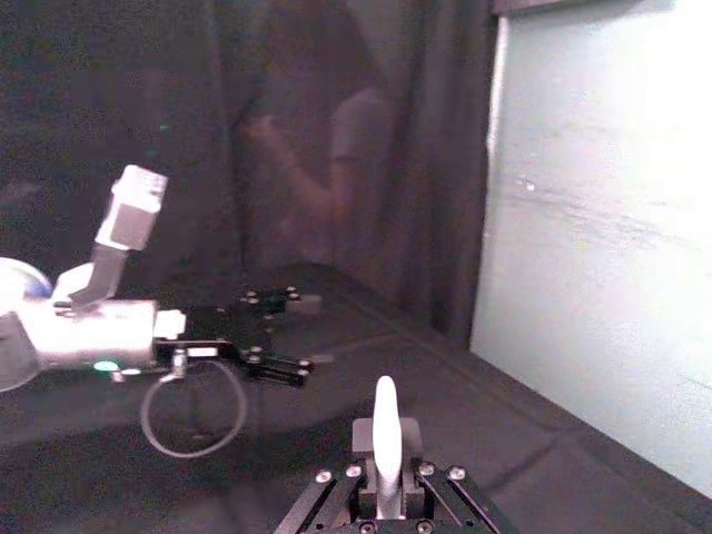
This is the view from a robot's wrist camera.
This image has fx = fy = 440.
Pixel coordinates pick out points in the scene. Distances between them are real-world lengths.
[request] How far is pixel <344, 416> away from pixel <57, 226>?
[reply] 576 mm.
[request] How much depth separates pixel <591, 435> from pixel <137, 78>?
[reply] 226 mm.
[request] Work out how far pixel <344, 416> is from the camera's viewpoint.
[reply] 466 mm.
